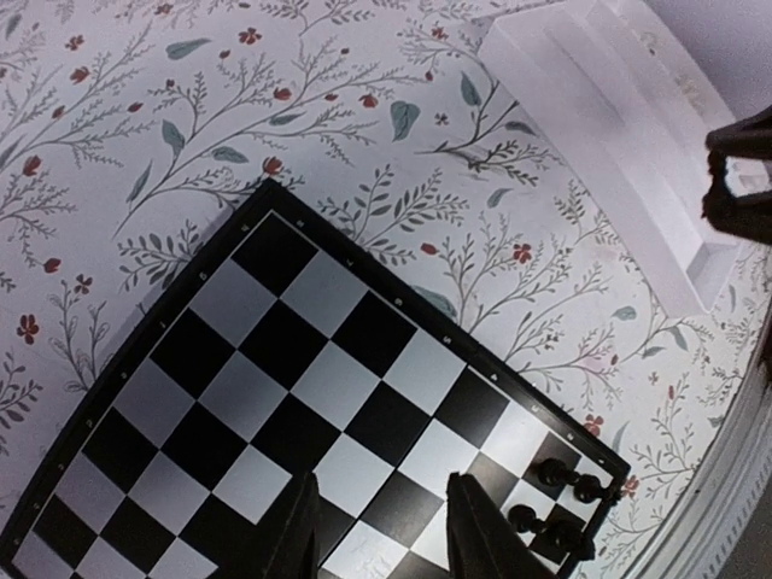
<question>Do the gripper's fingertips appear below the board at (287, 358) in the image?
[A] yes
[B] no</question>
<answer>A</answer>
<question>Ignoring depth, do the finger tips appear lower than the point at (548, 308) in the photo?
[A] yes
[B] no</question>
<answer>A</answer>
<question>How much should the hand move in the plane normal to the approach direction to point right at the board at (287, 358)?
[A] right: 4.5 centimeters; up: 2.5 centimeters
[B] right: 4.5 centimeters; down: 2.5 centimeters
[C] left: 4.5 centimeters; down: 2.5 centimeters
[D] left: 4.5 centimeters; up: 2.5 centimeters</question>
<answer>C</answer>
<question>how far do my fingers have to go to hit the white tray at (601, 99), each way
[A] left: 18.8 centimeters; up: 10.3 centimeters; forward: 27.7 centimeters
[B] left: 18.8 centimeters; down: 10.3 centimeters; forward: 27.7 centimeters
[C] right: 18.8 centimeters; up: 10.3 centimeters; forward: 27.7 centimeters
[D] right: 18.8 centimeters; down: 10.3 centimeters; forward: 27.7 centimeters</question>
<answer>C</answer>
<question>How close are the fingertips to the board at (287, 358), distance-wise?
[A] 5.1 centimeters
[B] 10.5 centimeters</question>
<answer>B</answer>
